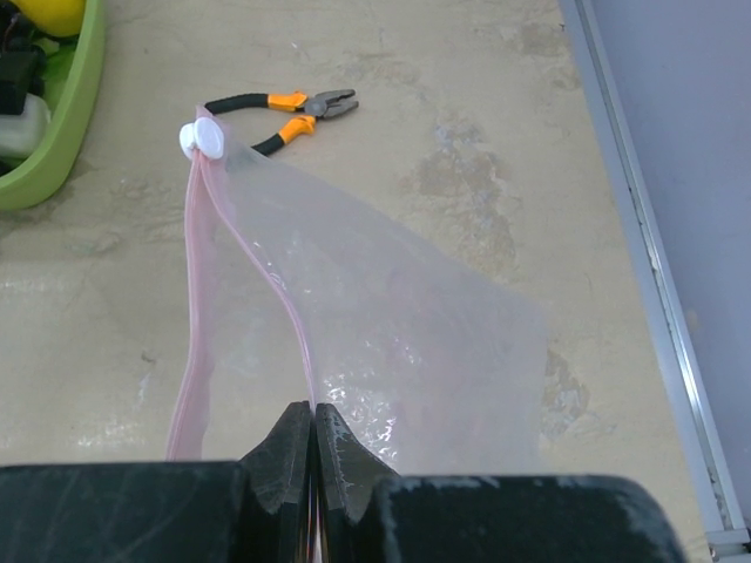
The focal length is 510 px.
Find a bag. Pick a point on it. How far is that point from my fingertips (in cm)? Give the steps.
Where the fingertips would meet: at (313, 413), depth ≈ 14.6 cm
Bag: at (331, 299), depth ≈ 41.8 cm
Forward = object depth - fingertip depth = 41.8 - 14.6 = 27.2 cm
Right of the fingertips ≈ 1.1 cm
Down from the fingertips ≈ -2.6 cm
Total distance = √(forward² + right² + down²) = √(27.2² + 1.1² + (-2.6)²) = 27.3 cm
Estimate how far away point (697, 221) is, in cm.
46.5
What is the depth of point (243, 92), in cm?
49.0
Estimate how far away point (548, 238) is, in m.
0.461
